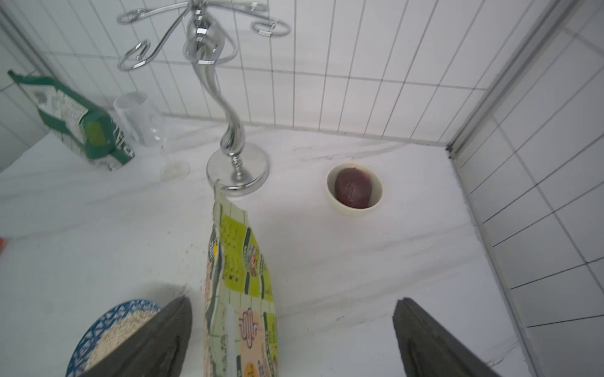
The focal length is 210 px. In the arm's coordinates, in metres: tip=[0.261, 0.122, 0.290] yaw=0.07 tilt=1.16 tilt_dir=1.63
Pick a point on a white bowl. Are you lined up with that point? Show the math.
White bowl: pixel (340, 207)
Going straight down, the gripper lands at: (292, 355)
Offset right in the image ≈ 0.089 m
Offset up in the image ≈ 0.208 m
Image right, in the arm's axes = (cos(yaw), sin(yaw)) = (cos(0.07), sin(0.07)) = (0.998, 0.070)
Image up, in the arm's axes = (-sin(yaw), cos(yaw)) = (-0.070, 0.998)
Move = offset right · image right + offset up · image up = 0.089 · (0.998, 0.070) + 0.208 · (-0.070, 0.998) = (0.074, 0.214) m
New position = tip + move = (0.261, 0.122) + (0.074, 0.214) = (0.335, 0.336) m
Length of the move = √(0.074² + 0.214²) = 0.226 m
Lined up (within 0.02 m)? 0.226 ≥ 0.02, so no
